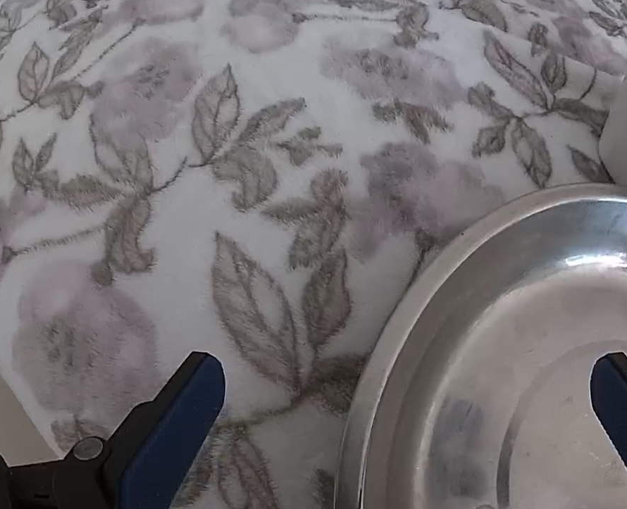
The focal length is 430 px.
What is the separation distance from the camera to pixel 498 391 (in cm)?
14.5

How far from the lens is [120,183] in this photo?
0.179 m

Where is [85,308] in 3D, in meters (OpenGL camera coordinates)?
(-0.093, -0.022, -0.156)

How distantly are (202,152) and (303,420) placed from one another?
11.9 cm

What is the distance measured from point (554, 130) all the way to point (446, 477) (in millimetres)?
181

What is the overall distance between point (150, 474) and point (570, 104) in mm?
260

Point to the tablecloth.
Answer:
[182,143]

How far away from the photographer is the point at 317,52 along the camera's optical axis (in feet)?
0.701

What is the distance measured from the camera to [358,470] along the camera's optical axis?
0.105 metres

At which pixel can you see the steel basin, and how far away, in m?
[577, 424], 0.138 m

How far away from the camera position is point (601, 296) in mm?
161

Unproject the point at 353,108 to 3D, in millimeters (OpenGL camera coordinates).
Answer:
(17, 70, -198)

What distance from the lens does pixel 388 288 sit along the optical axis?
16.2 cm

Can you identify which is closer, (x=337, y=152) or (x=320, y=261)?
(x=320, y=261)

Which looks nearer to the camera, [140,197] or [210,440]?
[210,440]

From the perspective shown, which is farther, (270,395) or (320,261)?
(320,261)

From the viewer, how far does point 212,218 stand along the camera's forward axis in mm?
173

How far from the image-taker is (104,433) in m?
0.137

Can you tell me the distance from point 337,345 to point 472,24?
0.697ft
